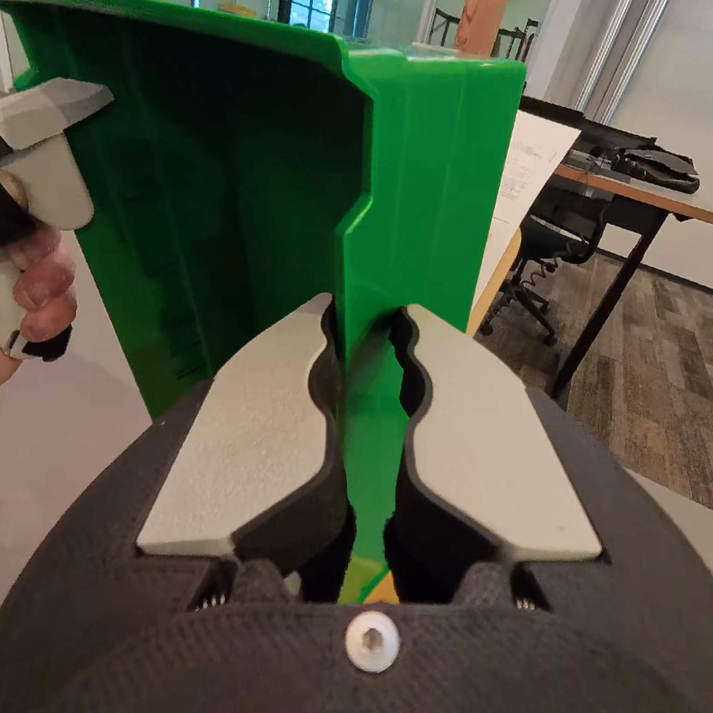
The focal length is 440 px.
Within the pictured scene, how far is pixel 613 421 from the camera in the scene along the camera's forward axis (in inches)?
78.07

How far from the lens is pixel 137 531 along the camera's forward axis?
66 millimetres

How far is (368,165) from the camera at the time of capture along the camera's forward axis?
0.101 metres

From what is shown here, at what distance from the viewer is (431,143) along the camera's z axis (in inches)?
4.47

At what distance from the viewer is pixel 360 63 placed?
8.5 cm

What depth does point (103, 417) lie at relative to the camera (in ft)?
1.795

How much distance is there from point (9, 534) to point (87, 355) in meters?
0.270

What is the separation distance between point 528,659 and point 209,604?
0.131 ft

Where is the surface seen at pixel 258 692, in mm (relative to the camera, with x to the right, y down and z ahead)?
(-10, 34, 47)

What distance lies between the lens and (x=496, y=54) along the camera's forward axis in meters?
4.385

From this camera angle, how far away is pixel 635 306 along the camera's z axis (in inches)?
127.93

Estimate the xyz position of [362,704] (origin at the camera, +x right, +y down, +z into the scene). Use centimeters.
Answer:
(0.1, 3.5, 4.6)

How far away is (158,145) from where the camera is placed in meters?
0.246

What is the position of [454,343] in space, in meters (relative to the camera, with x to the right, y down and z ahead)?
(0.024, -0.004, 0.105)
